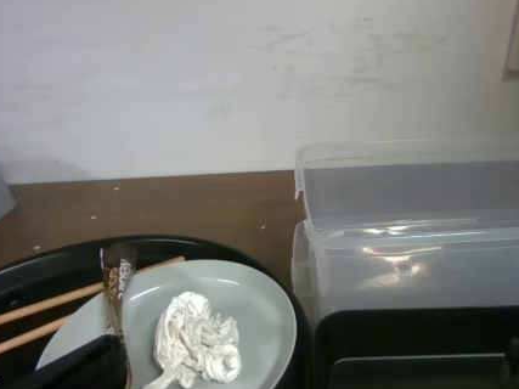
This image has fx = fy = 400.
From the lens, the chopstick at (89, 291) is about 370 millimetres away.
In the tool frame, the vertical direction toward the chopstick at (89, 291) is down.
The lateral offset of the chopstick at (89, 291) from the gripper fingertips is 211 millimetres to the left.
